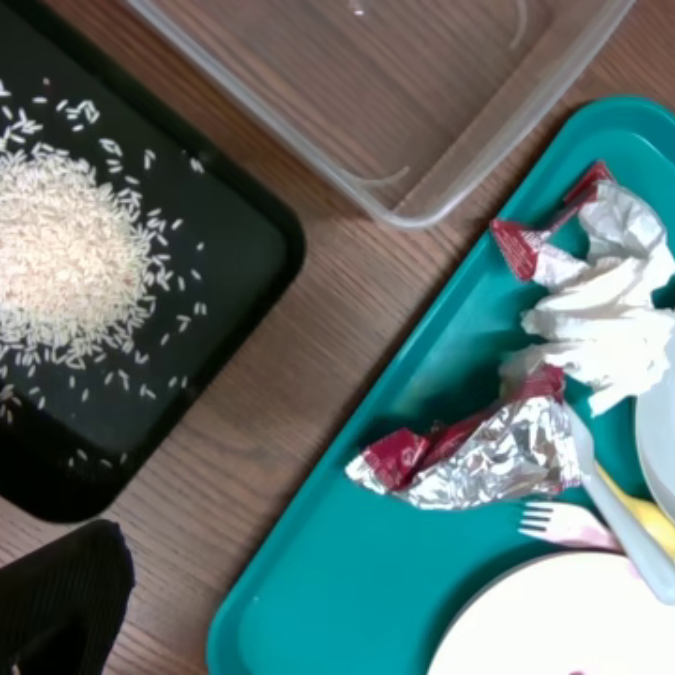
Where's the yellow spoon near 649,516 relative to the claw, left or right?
To grasp the yellow spoon near 649,516, the jaws have to slide right.
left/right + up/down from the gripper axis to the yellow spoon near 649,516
The alignment correction needed for the yellow spoon near 649,516 in gripper coordinates is 0.14 m to the right and 0.18 m down.
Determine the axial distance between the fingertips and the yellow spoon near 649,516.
The forward distance from the fingertips along the approach axis to the yellow spoon near 649,516 is 0.21 m.
